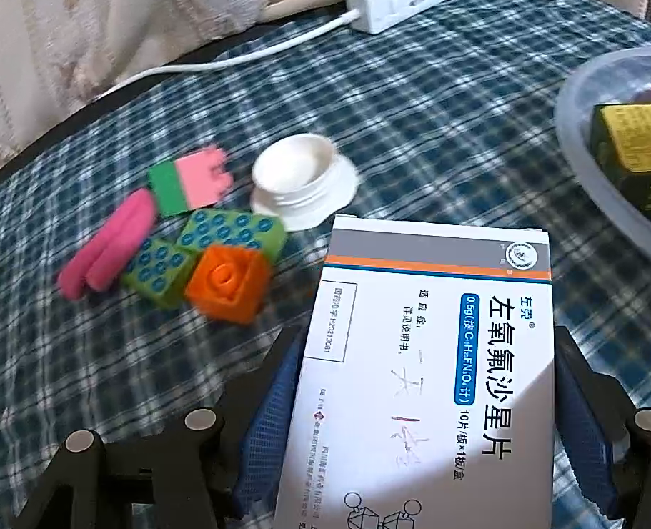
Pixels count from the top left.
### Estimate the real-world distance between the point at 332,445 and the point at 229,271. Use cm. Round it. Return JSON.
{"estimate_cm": 13}

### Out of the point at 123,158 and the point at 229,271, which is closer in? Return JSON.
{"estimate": "point at 229,271"}

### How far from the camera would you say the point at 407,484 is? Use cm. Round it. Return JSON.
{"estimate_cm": 9}

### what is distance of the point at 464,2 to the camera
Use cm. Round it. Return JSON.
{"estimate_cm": 38}

